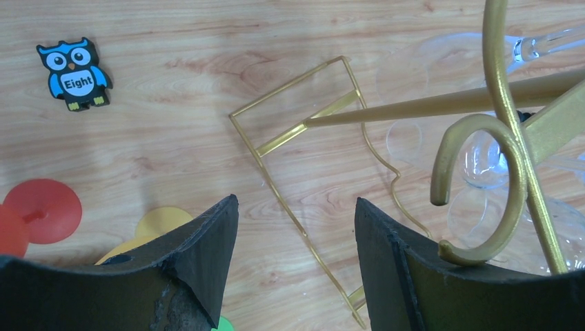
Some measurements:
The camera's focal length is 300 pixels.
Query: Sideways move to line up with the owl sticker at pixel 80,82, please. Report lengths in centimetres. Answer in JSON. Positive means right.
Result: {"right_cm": -23.0}
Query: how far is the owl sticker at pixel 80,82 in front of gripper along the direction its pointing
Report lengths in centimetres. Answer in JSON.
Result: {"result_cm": 18.6}
